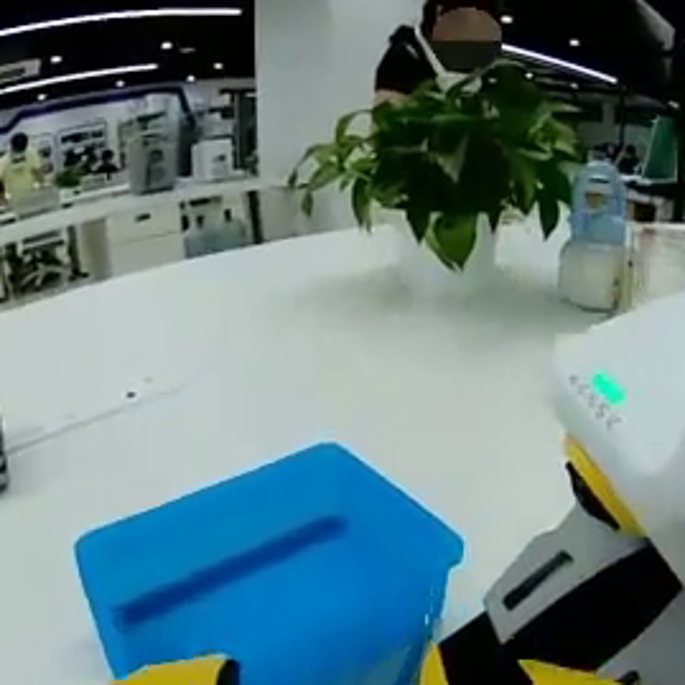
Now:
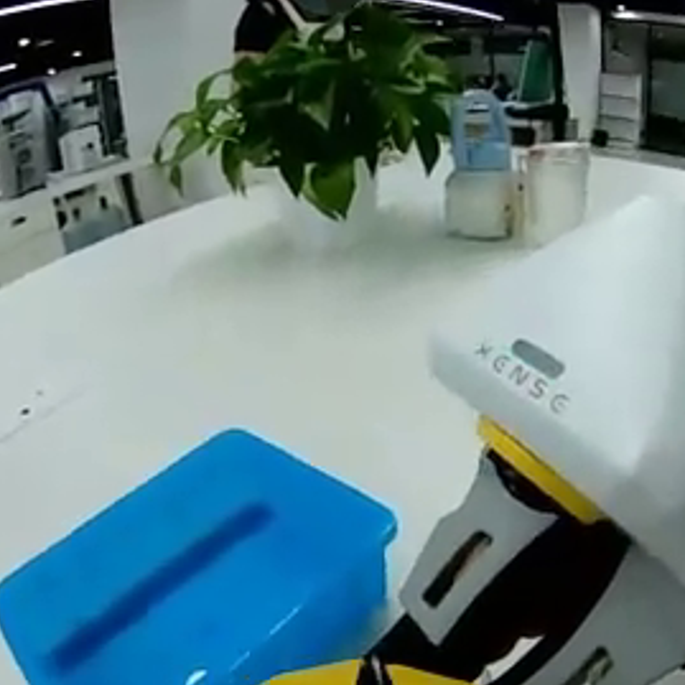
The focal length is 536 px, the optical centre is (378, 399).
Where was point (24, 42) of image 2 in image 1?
[167, 45]
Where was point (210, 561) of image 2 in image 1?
[285, 557]
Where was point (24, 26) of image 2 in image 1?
[168, 30]
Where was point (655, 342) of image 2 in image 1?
[681, 393]
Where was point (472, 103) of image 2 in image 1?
[594, 173]
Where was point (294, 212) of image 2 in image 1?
[414, 257]
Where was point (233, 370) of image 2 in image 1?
[336, 393]
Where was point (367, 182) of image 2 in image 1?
[487, 238]
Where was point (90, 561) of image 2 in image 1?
[176, 533]
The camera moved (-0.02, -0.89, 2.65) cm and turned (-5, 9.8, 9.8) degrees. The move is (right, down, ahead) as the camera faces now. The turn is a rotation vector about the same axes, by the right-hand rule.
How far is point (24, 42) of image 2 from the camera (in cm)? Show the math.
In image 1: (167, 45)
Lens distortion: too large to triangulate
Depth by eye ~ 319.2 cm
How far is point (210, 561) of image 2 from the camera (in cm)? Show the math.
In image 1: (285, 557)
Lens distortion: too large to triangulate
Depth by eye ~ 27.6 cm
